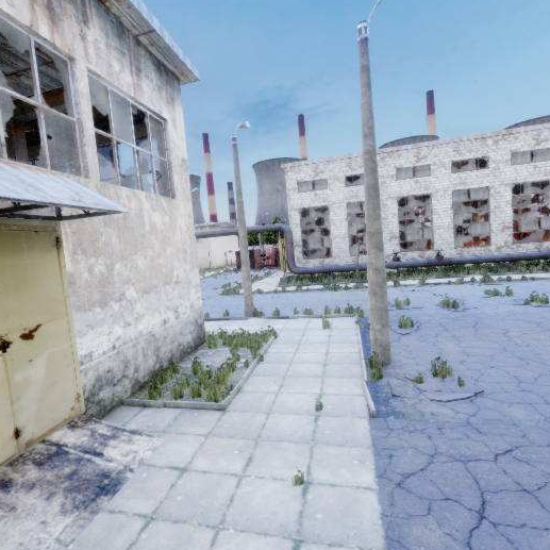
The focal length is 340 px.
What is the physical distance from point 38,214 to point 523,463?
29.6 feet

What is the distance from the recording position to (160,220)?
33.9 feet

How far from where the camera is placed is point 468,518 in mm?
4356

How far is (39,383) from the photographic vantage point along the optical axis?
19.2ft

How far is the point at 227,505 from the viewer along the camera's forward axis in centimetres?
468

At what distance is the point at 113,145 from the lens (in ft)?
28.3

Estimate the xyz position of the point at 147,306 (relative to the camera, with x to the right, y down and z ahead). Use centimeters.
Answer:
(-363, 90, 936)

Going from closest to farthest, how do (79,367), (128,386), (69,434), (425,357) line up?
(69,434), (79,367), (128,386), (425,357)

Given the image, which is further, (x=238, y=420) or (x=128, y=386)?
(x=128, y=386)

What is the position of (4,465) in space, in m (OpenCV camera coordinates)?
(-4.34, 3.06, 5.14)

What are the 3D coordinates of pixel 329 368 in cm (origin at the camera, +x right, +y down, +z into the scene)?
(147, 260, 957)

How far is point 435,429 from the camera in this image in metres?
6.34

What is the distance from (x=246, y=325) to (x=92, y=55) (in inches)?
442

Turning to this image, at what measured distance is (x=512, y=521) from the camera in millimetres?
4294

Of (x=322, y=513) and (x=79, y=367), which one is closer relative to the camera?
(x=322, y=513)

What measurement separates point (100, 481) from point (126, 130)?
1186cm

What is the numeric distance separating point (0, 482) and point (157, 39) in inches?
450

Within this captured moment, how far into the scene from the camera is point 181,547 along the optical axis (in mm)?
4044

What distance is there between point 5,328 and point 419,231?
69.7m

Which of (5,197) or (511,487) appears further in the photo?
(511,487)

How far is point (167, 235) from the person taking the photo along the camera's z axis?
10727 mm

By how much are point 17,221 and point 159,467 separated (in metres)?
4.87

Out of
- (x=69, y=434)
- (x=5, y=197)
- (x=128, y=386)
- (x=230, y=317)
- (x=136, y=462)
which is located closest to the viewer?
(x=5, y=197)
